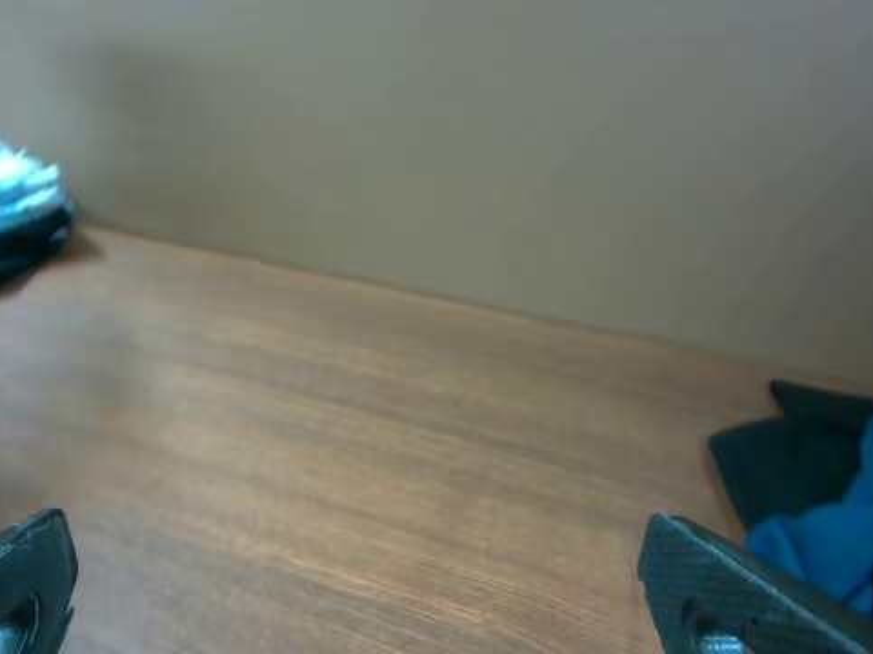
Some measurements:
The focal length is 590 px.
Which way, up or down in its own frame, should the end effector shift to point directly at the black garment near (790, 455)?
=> Move down.
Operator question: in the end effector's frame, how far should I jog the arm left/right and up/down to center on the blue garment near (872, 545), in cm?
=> It's 23 cm to the right and 14 cm down in the gripper's frame.
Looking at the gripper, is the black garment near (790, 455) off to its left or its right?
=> Pretty sure it's right.
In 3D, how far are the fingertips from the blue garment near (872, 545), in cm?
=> That's about 30 cm.
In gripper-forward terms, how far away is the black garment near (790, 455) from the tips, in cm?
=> 27 cm in the pointing direction.
